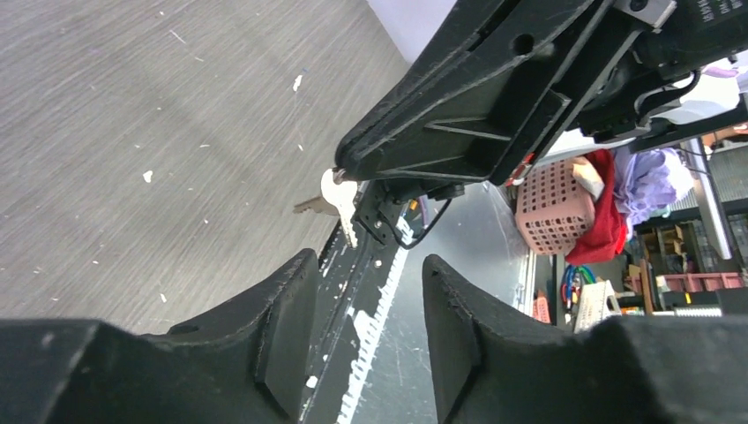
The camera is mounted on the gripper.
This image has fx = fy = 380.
How much left-right adjustment before the fingers are lined up with the silver key at (339, 193)? Answer in inches. Use signs: + is left. Answer: 0.4
Advance the TCP 1.7 inches along its approach direction: would it remain short of the silver key at (339, 193)? Answer: Nope
